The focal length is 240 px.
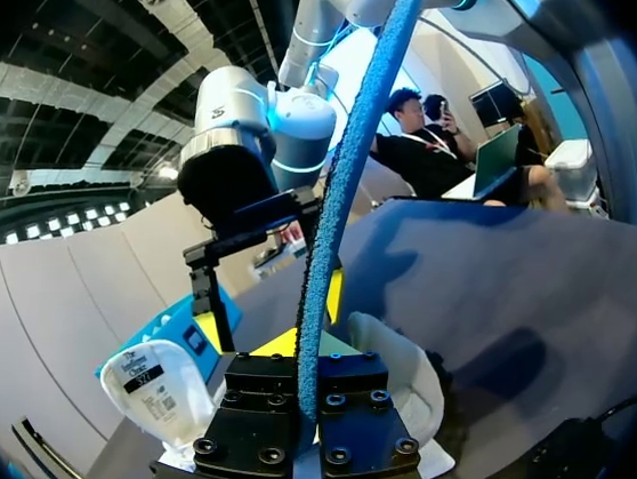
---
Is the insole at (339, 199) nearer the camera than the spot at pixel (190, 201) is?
Yes.
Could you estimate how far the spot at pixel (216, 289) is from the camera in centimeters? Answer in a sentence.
The z-distance from the camera to the spot at pixel (216, 289) is 19.1 centimetres.
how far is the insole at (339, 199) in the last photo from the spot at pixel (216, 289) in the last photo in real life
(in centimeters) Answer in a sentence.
Measured point to point, the spot at pixel (216, 289) in the last photo and the insole at (339, 199) in the last photo are 17.2 centimetres apart.
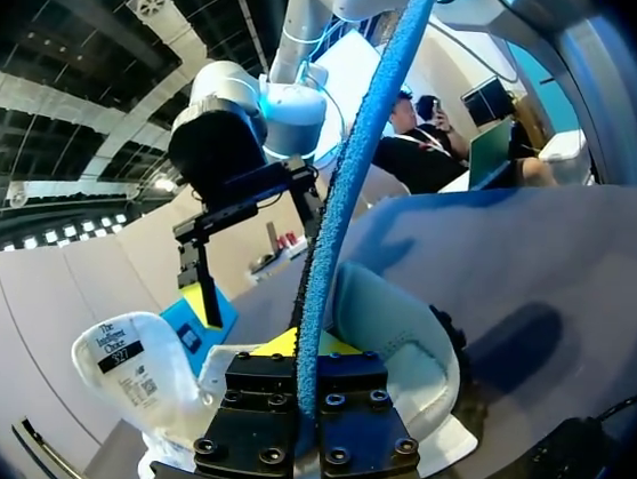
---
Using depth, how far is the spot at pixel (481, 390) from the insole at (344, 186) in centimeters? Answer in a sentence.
The real-world distance between the spot at pixel (481, 390) and the insole at (344, 186) is approximately 15.5 centimetres.
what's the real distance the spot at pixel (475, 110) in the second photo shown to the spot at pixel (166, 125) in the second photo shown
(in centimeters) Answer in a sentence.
The spot at pixel (166, 125) in the second photo shown lies at a distance from the spot at pixel (475, 110) in the second photo shown of about 572.4 centimetres.
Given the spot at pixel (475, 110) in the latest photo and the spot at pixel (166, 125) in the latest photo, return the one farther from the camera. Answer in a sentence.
Seen from the camera, of the spot at pixel (475, 110) in the latest photo and the spot at pixel (166, 125) in the latest photo the further one is the spot at pixel (166, 125) in the latest photo.
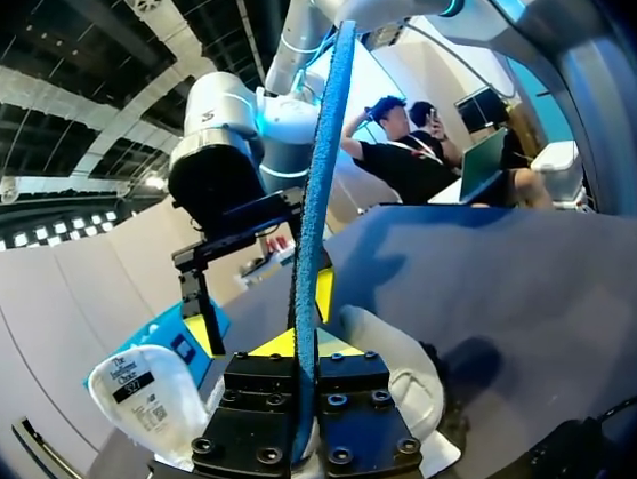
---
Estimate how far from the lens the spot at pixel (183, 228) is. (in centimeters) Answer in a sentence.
The picture puts the spot at pixel (183, 228) at a depth of 239.1 centimetres.
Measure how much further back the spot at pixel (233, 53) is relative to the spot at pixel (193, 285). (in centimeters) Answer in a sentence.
Measured from the camera, the spot at pixel (233, 53) sits behind the spot at pixel (193, 285) by 350.1 centimetres.
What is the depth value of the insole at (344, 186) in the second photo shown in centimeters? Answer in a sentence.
The picture puts the insole at (344, 186) in the second photo shown at a depth of 5.8 centimetres.
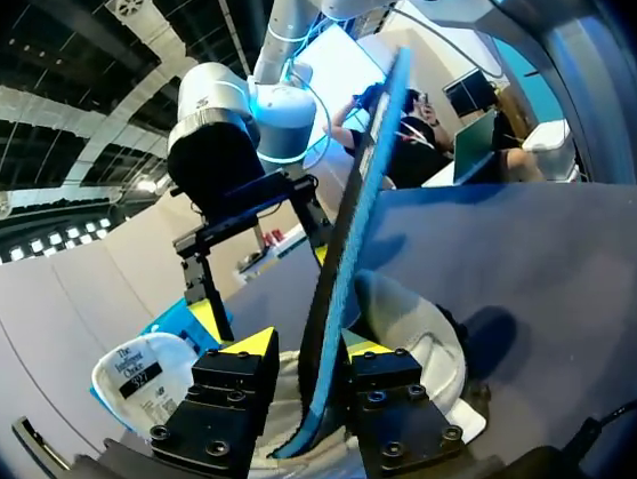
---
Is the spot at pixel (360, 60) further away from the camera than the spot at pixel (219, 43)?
No.
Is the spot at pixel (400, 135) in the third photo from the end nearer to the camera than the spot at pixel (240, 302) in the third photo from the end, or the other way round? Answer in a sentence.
Of the spot at pixel (240, 302) in the third photo from the end and the spot at pixel (400, 135) in the third photo from the end, the shallower in depth is the spot at pixel (240, 302) in the third photo from the end.
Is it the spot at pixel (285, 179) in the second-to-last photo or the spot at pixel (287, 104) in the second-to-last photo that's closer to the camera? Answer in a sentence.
Measured from the camera, the closer of the spot at pixel (285, 179) in the second-to-last photo and the spot at pixel (287, 104) in the second-to-last photo is the spot at pixel (287, 104) in the second-to-last photo.
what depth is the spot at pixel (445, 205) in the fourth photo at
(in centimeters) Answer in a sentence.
Relative to the camera, the spot at pixel (445, 205) in the fourth photo sits at a depth of 41.2 centimetres.
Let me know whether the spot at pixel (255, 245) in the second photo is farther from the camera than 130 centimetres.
Yes.
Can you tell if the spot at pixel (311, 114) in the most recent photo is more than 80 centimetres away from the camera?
No.
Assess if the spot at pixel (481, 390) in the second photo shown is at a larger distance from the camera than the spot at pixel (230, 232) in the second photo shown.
No.
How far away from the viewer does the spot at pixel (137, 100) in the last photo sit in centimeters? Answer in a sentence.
Seen from the camera, the spot at pixel (137, 100) in the last photo lies at a depth of 333.3 centimetres.
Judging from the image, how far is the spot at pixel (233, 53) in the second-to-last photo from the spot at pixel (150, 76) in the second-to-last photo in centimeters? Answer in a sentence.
A string stretched from the spot at pixel (233, 53) in the second-to-last photo to the spot at pixel (150, 76) in the second-to-last photo would measure 181.8 centimetres.
